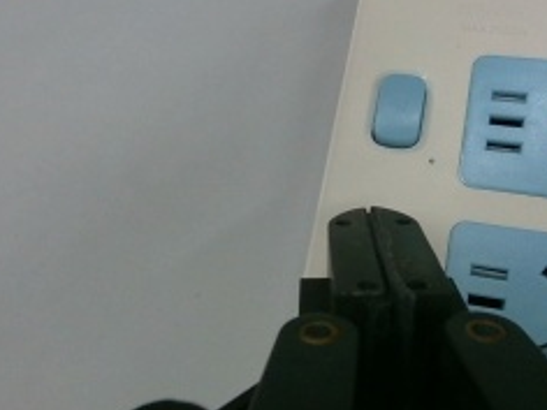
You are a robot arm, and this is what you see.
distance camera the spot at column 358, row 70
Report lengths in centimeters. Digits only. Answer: 12.7
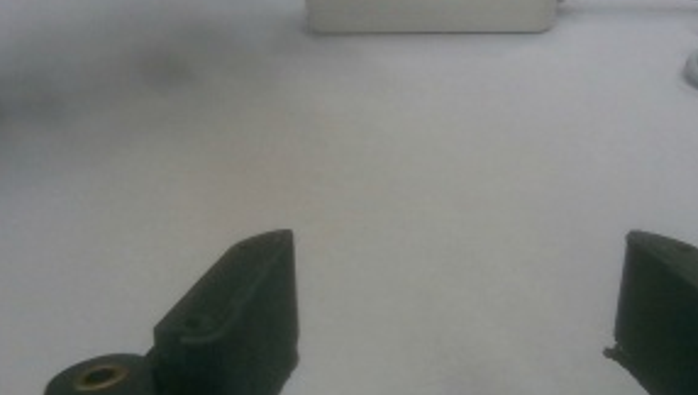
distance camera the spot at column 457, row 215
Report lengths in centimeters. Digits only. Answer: 23.6
